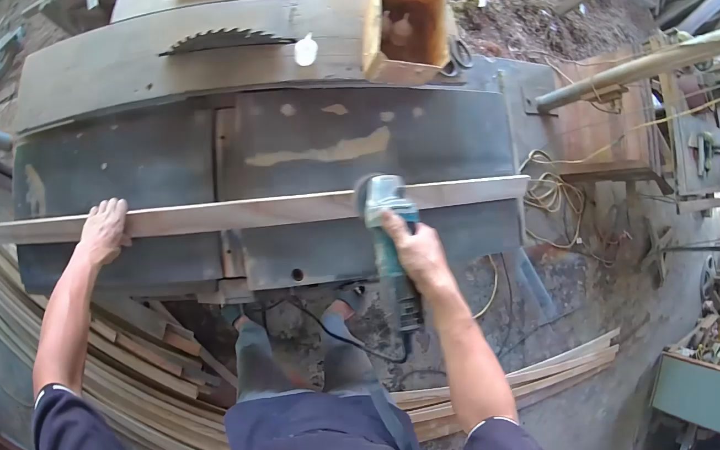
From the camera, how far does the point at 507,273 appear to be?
1563 millimetres

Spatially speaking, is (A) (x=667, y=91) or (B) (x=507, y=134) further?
(A) (x=667, y=91)

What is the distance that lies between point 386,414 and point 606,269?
1931 millimetres

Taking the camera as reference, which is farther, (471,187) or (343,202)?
(471,187)

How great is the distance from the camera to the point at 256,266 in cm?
59.8

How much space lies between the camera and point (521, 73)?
1594 millimetres

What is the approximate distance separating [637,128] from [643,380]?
220.5cm

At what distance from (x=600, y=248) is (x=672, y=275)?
122.7cm

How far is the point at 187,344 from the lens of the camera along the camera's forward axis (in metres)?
1.202

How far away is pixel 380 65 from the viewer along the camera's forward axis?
481 millimetres

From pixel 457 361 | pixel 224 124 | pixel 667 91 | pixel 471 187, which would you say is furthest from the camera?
pixel 667 91

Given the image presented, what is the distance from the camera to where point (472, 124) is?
679 millimetres

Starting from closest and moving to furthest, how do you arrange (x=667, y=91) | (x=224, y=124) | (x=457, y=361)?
(x=457, y=361)
(x=224, y=124)
(x=667, y=91)

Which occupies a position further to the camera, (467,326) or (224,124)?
(224,124)

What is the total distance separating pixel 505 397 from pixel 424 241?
252mm

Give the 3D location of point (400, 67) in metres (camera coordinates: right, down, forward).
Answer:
(0.059, -0.249, 0.493)

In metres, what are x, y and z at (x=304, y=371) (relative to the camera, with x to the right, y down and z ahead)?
(-0.258, 0.630, 1.357)

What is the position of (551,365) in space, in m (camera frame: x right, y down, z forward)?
(1.078, 0.862, 1.641)

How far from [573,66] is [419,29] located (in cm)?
154.2

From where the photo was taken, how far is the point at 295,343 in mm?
1371

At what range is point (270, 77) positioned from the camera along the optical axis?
1.800 feet

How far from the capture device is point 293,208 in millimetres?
590

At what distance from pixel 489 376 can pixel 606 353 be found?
81.33 inches
